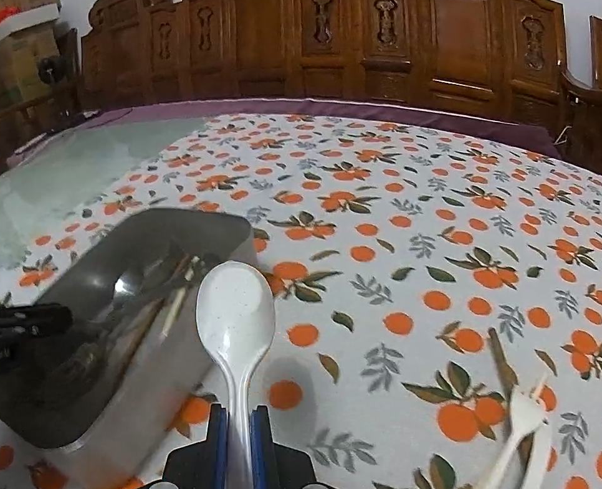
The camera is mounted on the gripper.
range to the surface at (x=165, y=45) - 1.45m
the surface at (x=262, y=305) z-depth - 0.14m
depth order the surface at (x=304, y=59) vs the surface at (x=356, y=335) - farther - The surface at (x=304, y=59)
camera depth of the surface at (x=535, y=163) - 0.51m
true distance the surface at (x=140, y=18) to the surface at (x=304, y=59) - 0.84m
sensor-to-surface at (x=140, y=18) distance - 1.45m
